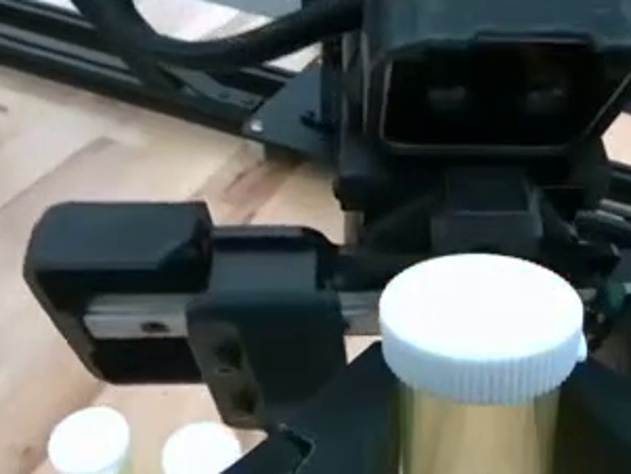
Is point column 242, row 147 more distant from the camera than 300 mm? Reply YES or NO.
YES
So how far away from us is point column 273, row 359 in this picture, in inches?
It's about 5.2 in away.
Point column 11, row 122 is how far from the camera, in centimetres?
Somewhere near 50.4 cm.
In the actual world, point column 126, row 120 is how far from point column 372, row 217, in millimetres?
Somewhere around 393 mm.
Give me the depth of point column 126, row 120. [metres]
Close to 0.508 m.
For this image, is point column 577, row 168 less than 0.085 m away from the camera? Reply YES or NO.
NO
